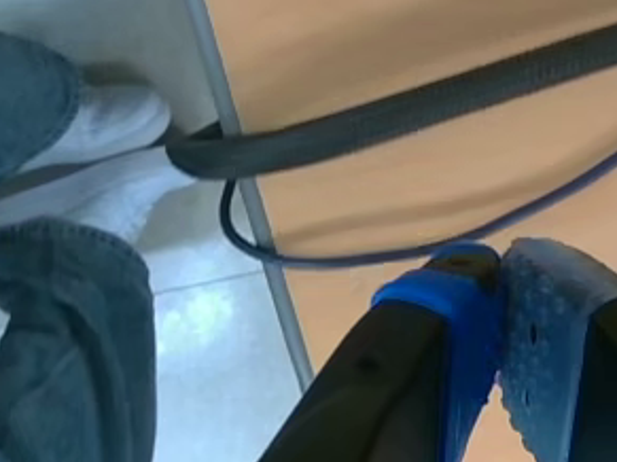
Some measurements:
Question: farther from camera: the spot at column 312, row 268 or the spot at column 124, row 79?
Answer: the spot at column 124, row 79

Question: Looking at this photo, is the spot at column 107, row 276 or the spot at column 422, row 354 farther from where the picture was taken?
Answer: the spot at column 107, row 276

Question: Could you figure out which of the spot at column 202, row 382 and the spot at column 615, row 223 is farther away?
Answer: the spot at column 202, row 382

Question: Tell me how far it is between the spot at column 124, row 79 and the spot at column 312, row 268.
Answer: 77.9 cm

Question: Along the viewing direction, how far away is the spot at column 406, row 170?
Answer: 33.4 cm

